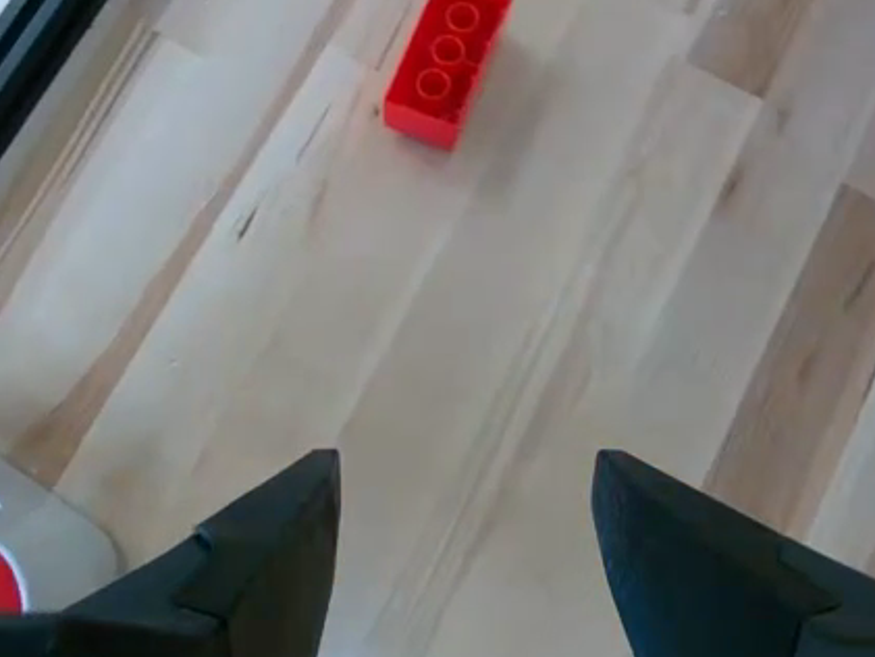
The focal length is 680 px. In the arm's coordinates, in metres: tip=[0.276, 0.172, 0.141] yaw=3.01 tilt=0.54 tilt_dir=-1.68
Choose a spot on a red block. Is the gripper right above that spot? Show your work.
Red block: pixel (441, 69)
Going straight down, the gripper lands at: (450, 493)
Gap right in the picture ~ -0.002 m
Gap up in the picture ~ 0.167 m
Picture right, in the arm's axes = (cos(yaw), sin(yaw)) = (cos(3.01), sin(3.01)) = (-0.991, 0.131)
Picture up, in the arm's axes = (-sin(yaw), cos(yaw)) = (-0.131, -0.991)
Move = gap right * picture right + gap up * picture up = -0.002 * (-0.991, 0.131) + 0.167 * (-0.131, -0.991) = (-0.020, -0.166) m
Goal = tip + move = (0.276, 0.172) + (-0.020, -0.166) = (0.256, 0.006) m
Length of the move = sqrt((-0.020)**2 + (-0.166)**2) = 0.167 m
Lined up (within 0.02 m)? 0.167 >= 0.02, so no
